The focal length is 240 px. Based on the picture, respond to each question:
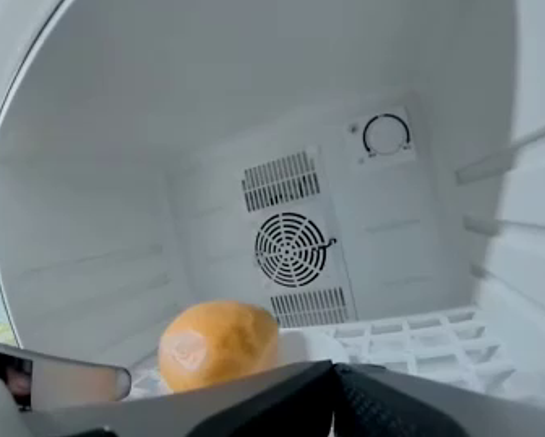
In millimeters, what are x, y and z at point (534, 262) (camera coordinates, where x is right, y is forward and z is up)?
(127, 76, -19)

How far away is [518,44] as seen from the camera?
2.23 inches

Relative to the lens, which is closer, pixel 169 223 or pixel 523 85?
pixel 523 85

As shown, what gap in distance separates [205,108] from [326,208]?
14.9cm

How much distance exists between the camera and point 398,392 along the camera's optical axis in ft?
0.200

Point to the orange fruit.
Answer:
[227, 337]

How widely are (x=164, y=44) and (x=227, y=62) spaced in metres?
0.045

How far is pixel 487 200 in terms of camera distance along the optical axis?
0.396 feet

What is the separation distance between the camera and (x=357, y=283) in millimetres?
236

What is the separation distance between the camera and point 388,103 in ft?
0.692

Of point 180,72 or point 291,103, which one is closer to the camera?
point 180,72

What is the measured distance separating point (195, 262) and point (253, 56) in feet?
0.829

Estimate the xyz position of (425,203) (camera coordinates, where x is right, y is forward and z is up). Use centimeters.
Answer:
(14.3, 20.2, 1.6)

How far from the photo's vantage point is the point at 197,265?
12.76 inches

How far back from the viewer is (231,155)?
290 millimetres

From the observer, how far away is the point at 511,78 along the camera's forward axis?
0.224 ft

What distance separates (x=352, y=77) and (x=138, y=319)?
33.6cm
